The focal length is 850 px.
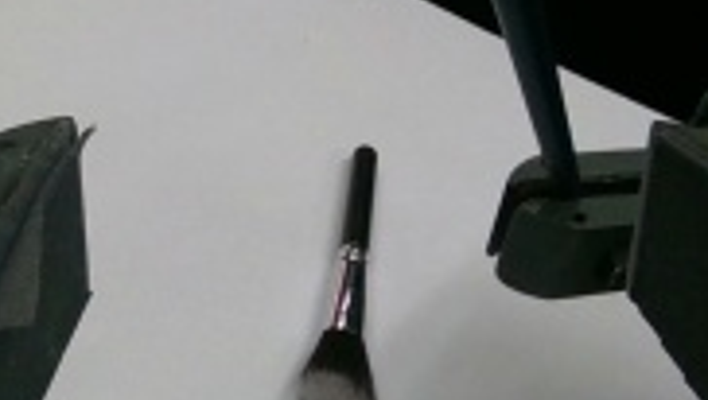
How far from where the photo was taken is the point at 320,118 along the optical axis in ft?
1.376

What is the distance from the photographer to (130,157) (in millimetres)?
351

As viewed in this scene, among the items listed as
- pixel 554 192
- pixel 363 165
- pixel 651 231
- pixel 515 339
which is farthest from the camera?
pixel 363 165

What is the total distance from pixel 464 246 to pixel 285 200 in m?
0.080

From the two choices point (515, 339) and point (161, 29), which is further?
point (161, 29)

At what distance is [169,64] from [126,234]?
0.430 feet

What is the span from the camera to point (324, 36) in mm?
491

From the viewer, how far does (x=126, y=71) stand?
0.402 m

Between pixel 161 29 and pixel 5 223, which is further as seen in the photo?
pixel 161 29

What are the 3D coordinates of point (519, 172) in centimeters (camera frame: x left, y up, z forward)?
(-3.5, 0.6, 18.4)

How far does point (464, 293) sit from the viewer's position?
34.8cm

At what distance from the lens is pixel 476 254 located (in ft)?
1.215

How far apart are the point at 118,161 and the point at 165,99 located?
5.7cm

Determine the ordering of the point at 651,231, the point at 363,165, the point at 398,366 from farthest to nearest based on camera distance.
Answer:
the point at 363,165, the point at 398,366, the point at 651,231

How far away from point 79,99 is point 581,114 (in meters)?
0.285

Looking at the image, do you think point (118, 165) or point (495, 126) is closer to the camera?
point (118, 165)

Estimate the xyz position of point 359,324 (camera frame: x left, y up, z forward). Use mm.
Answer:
(-1, -42, 297)

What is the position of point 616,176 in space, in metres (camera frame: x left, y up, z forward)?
(-0.056, 0.005, 0.186)

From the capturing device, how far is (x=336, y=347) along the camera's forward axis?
281mm

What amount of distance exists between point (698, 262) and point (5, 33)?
377 millimetres

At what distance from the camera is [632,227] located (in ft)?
0.576

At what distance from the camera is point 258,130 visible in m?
0.395

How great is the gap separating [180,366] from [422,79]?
25.8 cm
